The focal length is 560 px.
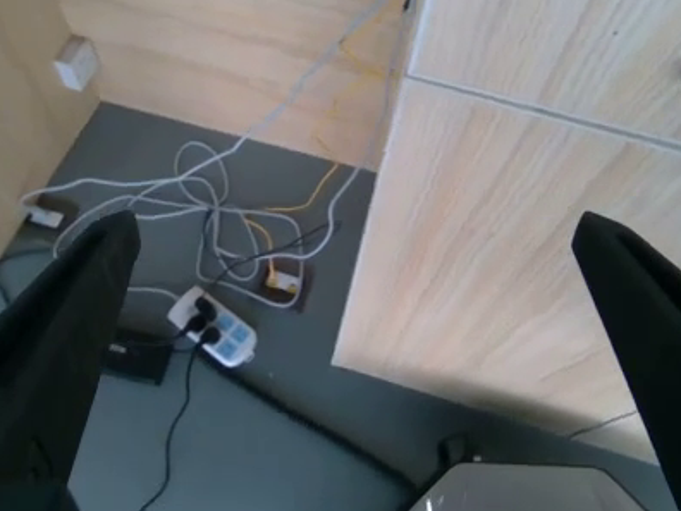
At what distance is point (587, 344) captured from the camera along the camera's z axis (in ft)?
2.25

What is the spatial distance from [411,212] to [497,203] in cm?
8.2

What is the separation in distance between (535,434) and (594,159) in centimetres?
72.8

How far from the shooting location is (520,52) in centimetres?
36.1

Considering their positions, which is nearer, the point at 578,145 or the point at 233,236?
the point at 578,145

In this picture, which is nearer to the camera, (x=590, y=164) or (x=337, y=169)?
(x=590, y=164)

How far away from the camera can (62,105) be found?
3.682 feet

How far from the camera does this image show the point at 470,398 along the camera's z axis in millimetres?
962

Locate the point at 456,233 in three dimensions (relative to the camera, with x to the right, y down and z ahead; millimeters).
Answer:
(111, -22, 553)

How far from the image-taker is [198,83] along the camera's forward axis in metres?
1.12

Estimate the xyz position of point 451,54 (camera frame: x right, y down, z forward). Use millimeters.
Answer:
(72, -133, 376)

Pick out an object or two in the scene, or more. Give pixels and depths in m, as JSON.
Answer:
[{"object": "wooden drawers", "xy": [595, 35], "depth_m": 0.338}]

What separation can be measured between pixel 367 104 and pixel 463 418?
0.59m

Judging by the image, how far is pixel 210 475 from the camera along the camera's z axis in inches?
36.99

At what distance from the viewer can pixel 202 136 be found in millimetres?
1217

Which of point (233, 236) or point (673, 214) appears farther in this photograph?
point (233, 236)

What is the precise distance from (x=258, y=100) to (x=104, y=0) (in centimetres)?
32.6

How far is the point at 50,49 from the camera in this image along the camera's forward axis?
1039 millimetres
